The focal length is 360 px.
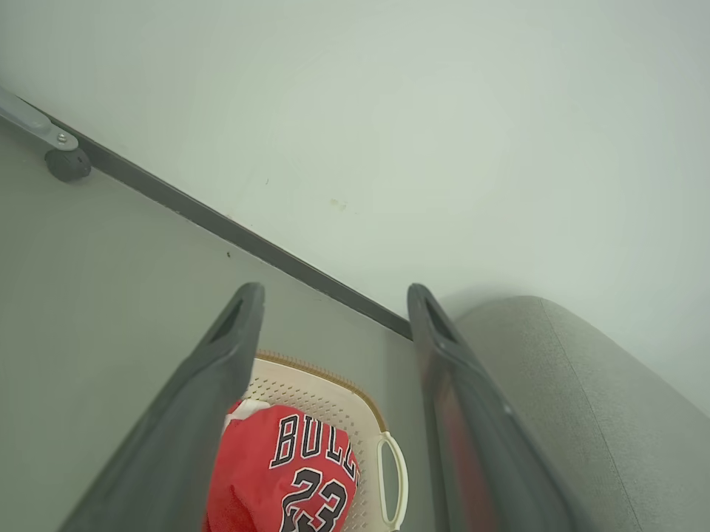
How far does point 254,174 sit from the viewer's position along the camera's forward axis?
2.078 ft

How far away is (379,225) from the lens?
0.694m

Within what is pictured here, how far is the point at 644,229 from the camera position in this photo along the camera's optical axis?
670 mm

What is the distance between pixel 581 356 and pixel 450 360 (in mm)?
639

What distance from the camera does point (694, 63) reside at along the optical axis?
502mm

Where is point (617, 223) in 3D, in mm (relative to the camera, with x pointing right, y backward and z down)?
(478, -667, -77)

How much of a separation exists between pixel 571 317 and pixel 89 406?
81.6 centimetres

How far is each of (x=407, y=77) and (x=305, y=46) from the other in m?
0.153

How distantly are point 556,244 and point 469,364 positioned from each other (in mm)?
720

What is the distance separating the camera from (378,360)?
30.89 inches

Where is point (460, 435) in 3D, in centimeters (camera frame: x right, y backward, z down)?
(2.2, -7.4, 3.6)

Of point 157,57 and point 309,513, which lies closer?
point 309,513

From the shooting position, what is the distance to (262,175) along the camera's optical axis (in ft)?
2.082

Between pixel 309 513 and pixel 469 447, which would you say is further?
pixel 309 513

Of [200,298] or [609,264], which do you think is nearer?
[200,298]

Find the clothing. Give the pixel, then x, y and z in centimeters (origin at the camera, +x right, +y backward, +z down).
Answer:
(293, 473), at (-7.1, -40.2, 24.5)

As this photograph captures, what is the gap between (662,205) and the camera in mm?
639

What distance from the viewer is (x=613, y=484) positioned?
444 millimetres
